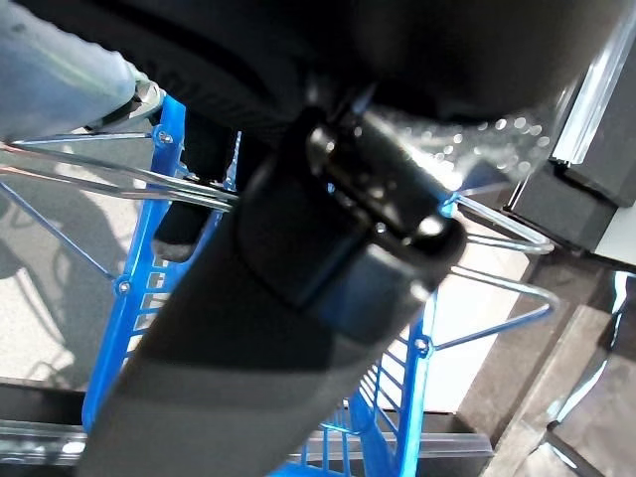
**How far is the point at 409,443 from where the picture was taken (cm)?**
21.8

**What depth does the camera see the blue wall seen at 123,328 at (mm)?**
236

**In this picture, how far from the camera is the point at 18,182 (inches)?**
15.4

